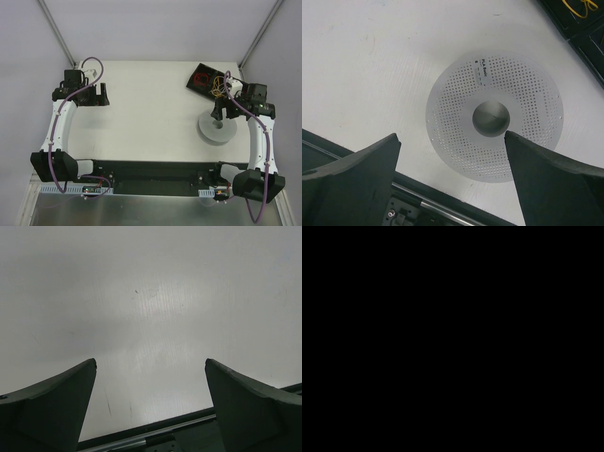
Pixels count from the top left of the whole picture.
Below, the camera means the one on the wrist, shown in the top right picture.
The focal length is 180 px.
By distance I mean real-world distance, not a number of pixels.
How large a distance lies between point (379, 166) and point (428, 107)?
0.18 m

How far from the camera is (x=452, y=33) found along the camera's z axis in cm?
32.2

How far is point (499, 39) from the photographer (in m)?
0.31

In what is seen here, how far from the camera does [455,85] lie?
0.27m

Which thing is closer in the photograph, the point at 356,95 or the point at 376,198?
the point at 376,198

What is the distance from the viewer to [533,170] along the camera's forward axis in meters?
0.10

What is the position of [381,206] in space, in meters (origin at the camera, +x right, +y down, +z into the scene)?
(-0.044, 0.055, 0.111)

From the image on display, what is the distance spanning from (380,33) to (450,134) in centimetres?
23.5

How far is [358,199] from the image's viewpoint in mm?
85

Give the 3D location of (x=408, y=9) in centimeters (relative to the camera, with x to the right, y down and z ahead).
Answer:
(-8.0, -19.2, 32.9)

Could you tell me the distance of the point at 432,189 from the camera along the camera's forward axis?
37.1cm

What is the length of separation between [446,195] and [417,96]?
0.20m

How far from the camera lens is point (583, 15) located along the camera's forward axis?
0.25m

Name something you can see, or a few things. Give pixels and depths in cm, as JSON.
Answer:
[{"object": "grey spool", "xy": [523, 94], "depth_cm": 25.5}]

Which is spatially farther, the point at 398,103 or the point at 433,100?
the point at 398,103

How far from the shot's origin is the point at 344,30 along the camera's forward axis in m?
0.35

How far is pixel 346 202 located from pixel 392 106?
11.73 inches

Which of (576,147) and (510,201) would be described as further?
(510,201)
